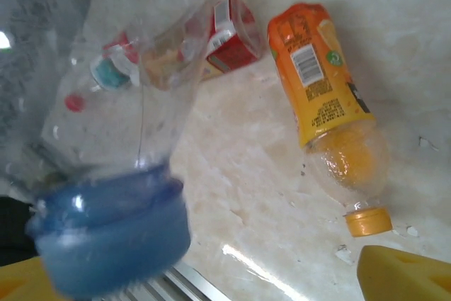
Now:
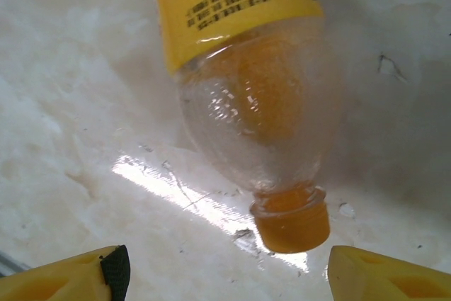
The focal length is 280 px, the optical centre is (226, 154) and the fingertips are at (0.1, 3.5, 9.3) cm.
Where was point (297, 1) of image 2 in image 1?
[358, 114]
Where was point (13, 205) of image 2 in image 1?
[195, 229]
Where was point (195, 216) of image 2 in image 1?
[308, 235]
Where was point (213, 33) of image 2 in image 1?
[322, 128]
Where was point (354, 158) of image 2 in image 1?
[412, 197]
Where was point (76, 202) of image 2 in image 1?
[234, 227]
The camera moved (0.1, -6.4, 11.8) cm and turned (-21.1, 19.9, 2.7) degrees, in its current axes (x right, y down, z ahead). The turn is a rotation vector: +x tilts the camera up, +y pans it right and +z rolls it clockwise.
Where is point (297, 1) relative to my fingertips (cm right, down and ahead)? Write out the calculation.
In image 1: (358, 114)
Lens distortion: too large to triangulate
Depth by eye ≈ 8.4 cm
Right of the camera = (x − centre x) × depth ÷ focal length = (297 − 226) × 8.4 ÷ 280 = 2.1 cm
Down from the camera = (y − centre y) × depth ÷ focal length = (1 − 154) × 8.4 ÷ 280 = -4.6 cm
From the fingertips = (right, down, depth) − fingertips = (2.1, -4.6, 8.4) − (0.1, 3.5, 9.3) = (2.0, -8.1, -0.9) cm
Is that point where the fingertips would close? no
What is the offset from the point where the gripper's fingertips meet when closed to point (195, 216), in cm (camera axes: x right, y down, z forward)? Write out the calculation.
In image 1: (308, 235)
Lens distortion: small
Corrected for the turn = (308, 235) rotated by (21.1, -19.9, -2.7) degrees = (208, 126)
Disparity in y = 126 − 216 = -90 px
Pixels from centre = 126 − 154 = -28 px
Depth = (focal length × move down − pixels from centre × move ahead) ÷ disparity = (280 × (-6.4) − (-28) × 11.8) ÷ (-90) = (-1792 − (-330.4)) ÷ (-90) = -1461.6 ÷ (-90) = 16.2 cm
Right of the camera = (x − centre x) × depth ÷ focal length = (195 − 226) × 16.2 ÷ 280 = -1.8 cm
Down from the camera = (y − centre y) × depth ÷ focal length = (216 − 154) × 16.2 ÷ 280 = 3.6 cm
From the fingertips = (right, down, depth) − fingertips = (-1.8, 3.6, 16.2) − (0.1, 3.5, 9.3) = (-1.9, 0.1, 6.9) cm
Is that point where the fingertips would close? no
